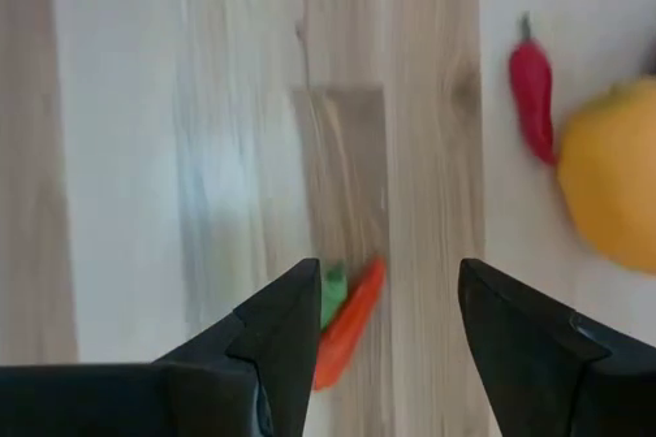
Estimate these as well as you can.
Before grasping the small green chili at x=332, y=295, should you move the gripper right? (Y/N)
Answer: N
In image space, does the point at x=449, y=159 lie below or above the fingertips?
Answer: In the photo, the point at x=449, y=159 is above the fingertips.
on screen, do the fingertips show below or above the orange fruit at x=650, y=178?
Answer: The fingertips appear below the orange fruit at x=650, y=178 in the photo.
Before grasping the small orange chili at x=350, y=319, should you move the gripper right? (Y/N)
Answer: N
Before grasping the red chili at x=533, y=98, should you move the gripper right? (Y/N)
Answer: Y
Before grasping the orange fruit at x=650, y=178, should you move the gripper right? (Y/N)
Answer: Y
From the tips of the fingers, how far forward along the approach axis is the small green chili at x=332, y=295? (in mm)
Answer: Approximately 51 millimeters.
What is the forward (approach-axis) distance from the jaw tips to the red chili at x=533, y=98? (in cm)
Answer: 8.7 centimeters ahead.
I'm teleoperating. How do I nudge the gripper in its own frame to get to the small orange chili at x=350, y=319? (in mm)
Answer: It's 11 millimeters to the left, 47 millimeters down and 51 millimeters forward.
